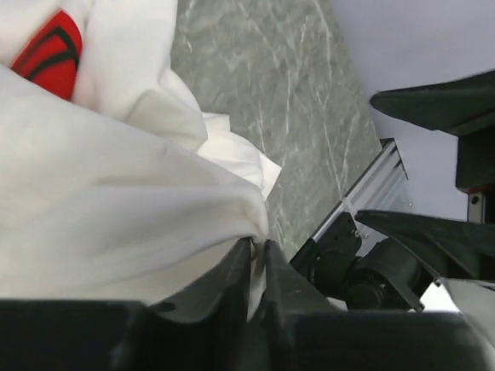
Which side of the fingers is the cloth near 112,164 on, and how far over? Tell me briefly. Best guess: 8.9 cm left.
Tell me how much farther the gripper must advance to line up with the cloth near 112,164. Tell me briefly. 6.1 cm ahead.
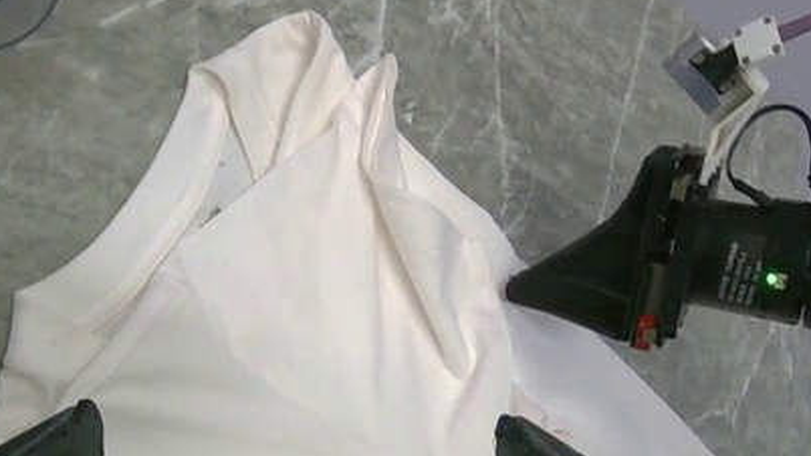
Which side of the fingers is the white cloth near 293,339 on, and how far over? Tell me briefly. Best guess: 1.4 cm left.
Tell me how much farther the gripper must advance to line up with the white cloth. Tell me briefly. 17.1 cm ahead.
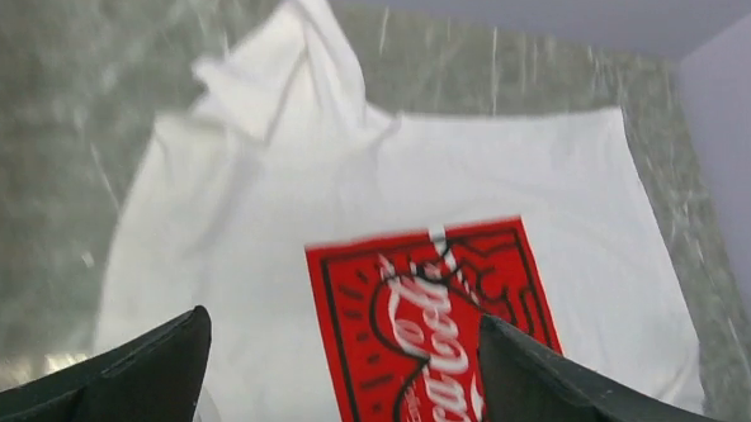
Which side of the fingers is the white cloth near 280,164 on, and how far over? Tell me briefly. Best guess: 7.1 cm left.
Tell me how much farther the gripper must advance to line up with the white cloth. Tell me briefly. 27.5 cm ahead.
